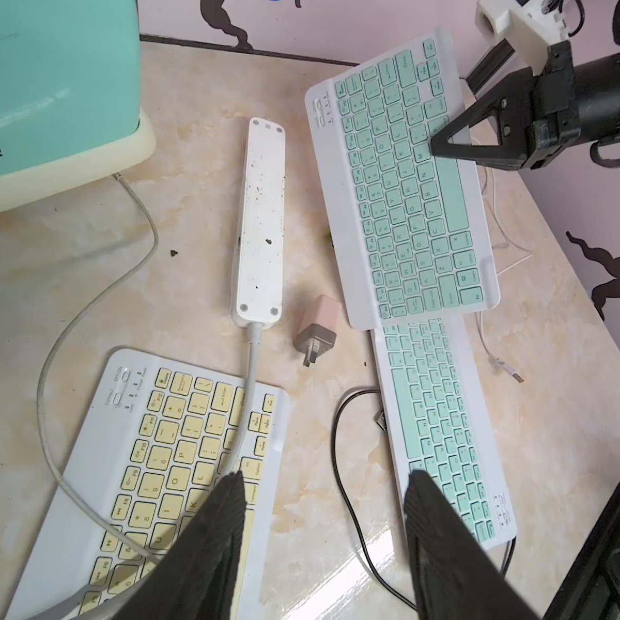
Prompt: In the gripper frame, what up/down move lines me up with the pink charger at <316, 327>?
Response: down 7.4 centimeters

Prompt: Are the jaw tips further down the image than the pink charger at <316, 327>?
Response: yes

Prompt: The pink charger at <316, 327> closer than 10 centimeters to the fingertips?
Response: no

